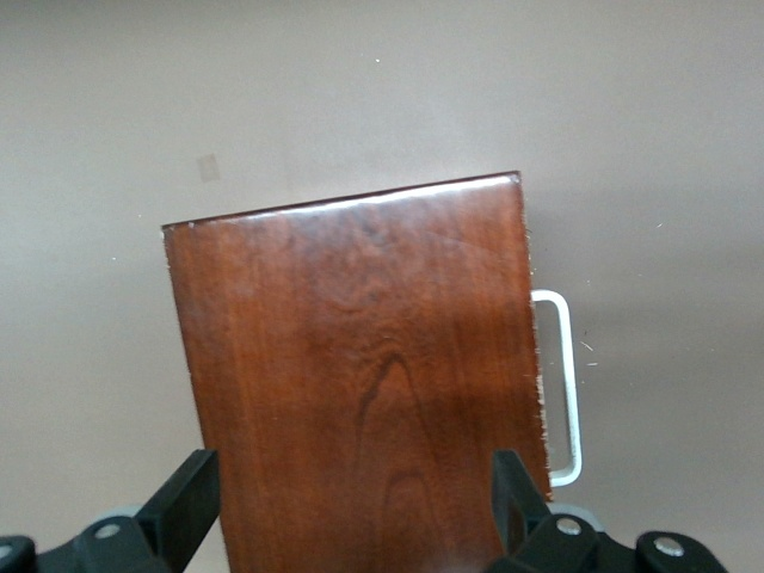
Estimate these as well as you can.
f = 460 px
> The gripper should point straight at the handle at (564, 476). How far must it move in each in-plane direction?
right 159 millimetres, then down 112 millimetres
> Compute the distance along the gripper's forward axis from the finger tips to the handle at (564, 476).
212 millimetres
